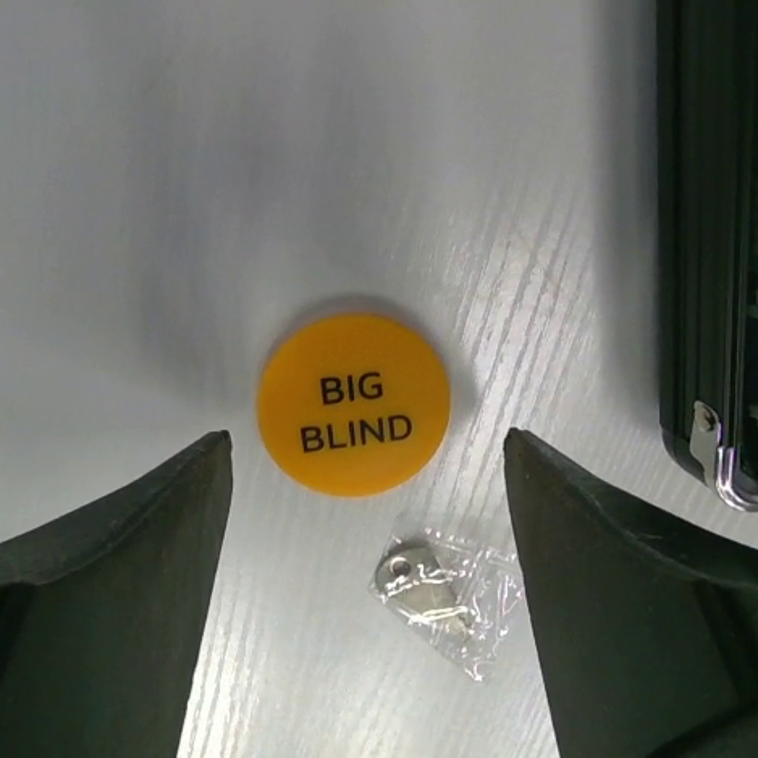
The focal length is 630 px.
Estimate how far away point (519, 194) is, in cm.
14.8
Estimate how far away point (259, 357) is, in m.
0.153
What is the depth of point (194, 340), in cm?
15.0
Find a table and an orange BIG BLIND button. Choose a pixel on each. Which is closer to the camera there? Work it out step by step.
Table: pixel (47, 176), depth ≈ 13.5 cm
Orange BIG BLIND button: pixel (354, 403), depth ≈ 15.7 cm
Compare the depths: 13.5 < 15.7
Closer: table
